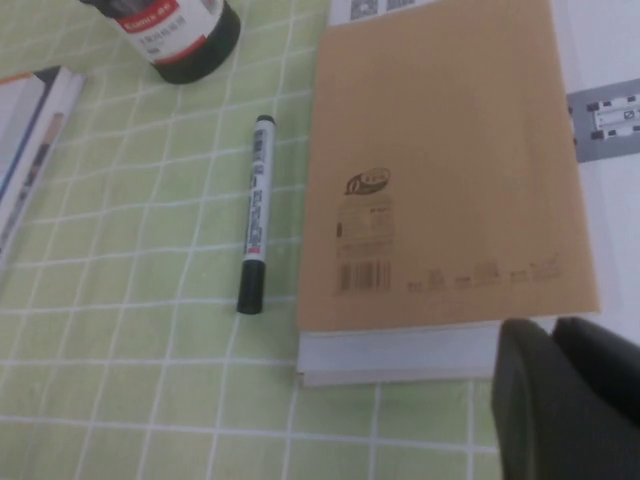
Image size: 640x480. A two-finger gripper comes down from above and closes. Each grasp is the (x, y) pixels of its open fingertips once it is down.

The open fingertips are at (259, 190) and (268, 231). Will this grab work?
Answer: No

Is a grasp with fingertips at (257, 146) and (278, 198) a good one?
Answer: No

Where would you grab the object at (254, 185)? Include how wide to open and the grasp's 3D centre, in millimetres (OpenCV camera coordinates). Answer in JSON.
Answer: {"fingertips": [[241, 215], [287, 206]], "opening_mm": 35, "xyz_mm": [-32, -24, 402]}

